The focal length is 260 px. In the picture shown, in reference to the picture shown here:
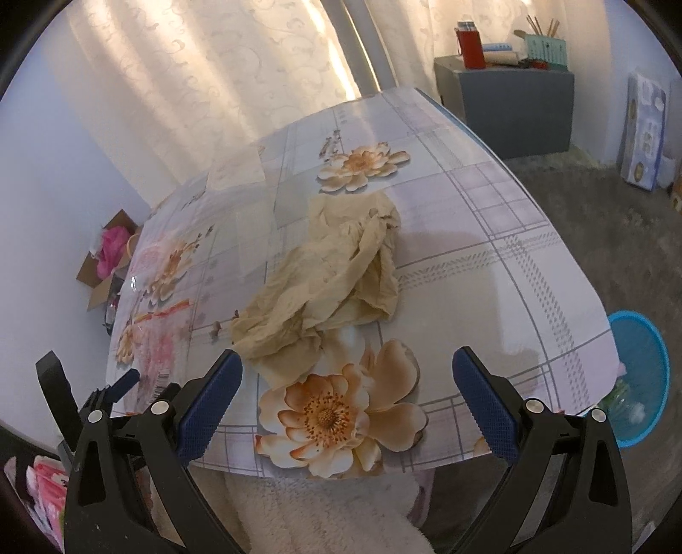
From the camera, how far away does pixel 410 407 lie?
138mm

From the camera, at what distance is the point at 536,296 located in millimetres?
143

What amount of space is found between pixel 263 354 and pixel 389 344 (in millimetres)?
98

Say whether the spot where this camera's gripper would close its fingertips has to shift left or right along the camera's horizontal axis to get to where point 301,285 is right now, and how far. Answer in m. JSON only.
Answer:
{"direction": "left", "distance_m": 0.038}

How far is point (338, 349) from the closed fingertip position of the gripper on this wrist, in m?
0.049

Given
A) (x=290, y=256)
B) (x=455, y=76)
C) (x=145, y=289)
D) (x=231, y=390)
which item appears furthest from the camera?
(x=455, y=76)

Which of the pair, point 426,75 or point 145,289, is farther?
point 426,75

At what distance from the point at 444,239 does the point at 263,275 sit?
169mm

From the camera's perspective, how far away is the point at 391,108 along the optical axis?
1.180ft

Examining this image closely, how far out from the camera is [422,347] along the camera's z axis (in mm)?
157

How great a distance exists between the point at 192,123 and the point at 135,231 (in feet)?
2.049

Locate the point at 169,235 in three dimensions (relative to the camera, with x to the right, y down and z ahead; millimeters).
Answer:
(-346, -89, 414)

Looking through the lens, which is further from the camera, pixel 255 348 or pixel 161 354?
pixel 161 354

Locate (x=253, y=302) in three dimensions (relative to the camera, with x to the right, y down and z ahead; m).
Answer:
(-0.089, 0.020, 0.232)

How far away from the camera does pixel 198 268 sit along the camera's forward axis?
30.2 centimetres

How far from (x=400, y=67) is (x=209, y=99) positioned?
0.779 meters

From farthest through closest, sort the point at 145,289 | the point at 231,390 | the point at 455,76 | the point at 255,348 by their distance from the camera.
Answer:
the point at 455,76
the point at 145,289
the point at 255,348
the point at 231,390

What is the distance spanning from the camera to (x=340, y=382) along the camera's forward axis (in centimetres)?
16.2

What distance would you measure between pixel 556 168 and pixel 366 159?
0.954 m

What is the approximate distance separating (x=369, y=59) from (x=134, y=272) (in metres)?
1.016

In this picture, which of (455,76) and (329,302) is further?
(455,76)

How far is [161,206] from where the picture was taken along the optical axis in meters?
0.565

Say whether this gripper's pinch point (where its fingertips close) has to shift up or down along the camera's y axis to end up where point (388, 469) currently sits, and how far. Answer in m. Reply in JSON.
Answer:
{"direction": "down", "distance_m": 0.073}

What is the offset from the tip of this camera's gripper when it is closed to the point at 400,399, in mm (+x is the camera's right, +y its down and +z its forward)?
(29, 34, 14)

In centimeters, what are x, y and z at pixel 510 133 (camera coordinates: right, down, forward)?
(61.9, -56.6, 74.9)

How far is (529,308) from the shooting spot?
0.142 m

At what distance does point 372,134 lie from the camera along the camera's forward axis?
330mm
